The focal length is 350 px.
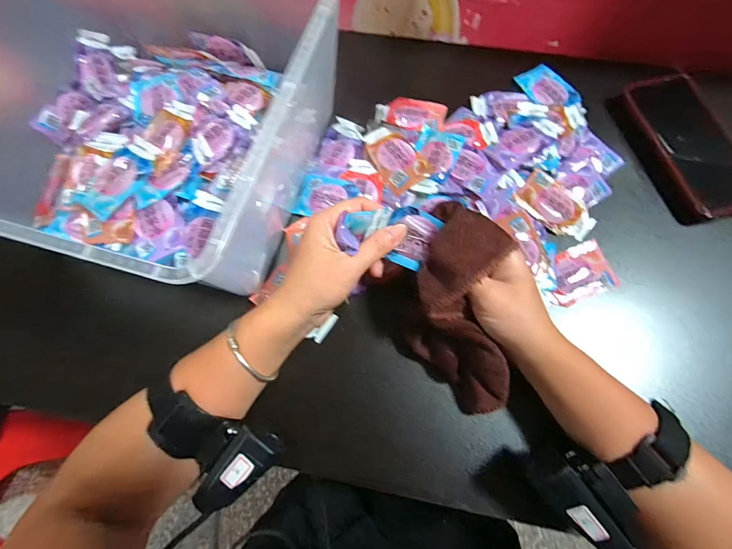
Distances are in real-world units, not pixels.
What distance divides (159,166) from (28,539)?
27.4cm

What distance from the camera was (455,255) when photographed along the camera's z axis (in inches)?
10.26

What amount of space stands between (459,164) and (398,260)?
147 millimetres

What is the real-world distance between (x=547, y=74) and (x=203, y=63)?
39.7 centimetres

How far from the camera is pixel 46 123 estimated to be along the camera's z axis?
1.118ft

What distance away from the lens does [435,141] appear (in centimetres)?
37.3

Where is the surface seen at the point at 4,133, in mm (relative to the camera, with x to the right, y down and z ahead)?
(-513, -199, 495)

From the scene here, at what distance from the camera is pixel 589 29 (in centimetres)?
41.5

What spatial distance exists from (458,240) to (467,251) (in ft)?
0.034

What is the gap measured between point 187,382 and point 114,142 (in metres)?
0.240

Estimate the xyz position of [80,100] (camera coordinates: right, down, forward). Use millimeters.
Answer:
(-297, -182, 363)

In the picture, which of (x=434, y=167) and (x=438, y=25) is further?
(x=438, y=25)

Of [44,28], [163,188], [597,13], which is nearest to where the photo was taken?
[163,188]

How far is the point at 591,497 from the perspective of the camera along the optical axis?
22.7 cm

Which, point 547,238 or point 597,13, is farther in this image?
point 597,13

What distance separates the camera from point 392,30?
443 mm

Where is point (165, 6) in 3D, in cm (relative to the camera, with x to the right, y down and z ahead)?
(-24.6, -32.9, 42.8)

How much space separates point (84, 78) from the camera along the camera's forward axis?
365 mm

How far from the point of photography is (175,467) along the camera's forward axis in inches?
9.97

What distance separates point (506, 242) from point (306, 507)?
393 mm

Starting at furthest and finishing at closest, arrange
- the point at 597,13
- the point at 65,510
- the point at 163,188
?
the point at 597,13
the point at 163,188
the point at 65,510

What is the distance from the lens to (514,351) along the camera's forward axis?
10.48 inches

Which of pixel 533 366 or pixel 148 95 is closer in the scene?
pixel 533 366
